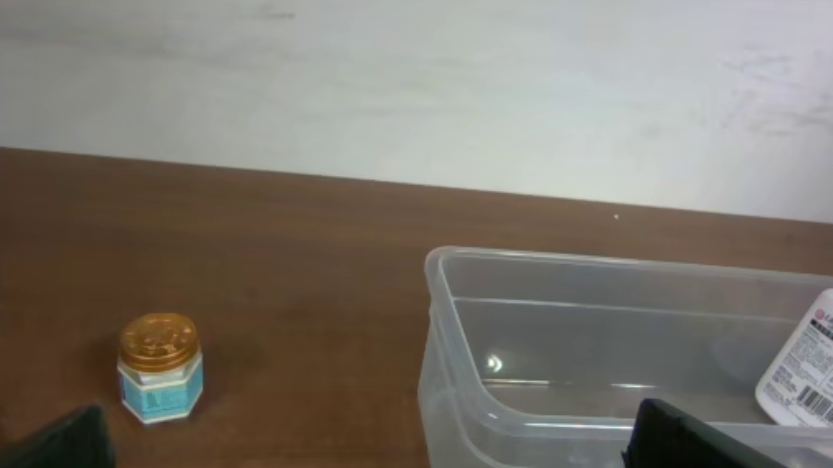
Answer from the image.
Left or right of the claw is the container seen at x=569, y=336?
Right.

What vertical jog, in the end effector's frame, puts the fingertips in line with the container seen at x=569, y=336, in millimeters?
Down by 138 millimeters.

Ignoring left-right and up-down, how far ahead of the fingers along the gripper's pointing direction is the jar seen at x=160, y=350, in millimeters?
153 millimeters.

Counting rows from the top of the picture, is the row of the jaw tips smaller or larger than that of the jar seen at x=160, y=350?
Larger.

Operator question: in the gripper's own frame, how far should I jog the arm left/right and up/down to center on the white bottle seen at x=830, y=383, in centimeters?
Right by 28.6 centimeters, down by 15.4 centimeters.

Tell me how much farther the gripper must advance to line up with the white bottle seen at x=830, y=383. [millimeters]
190 millimeters.

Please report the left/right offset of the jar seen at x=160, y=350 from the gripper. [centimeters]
Left by 11.1 centimeters.

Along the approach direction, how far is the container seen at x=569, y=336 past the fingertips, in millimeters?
217 millimeters.

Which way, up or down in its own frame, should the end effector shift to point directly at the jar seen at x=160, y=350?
Down.

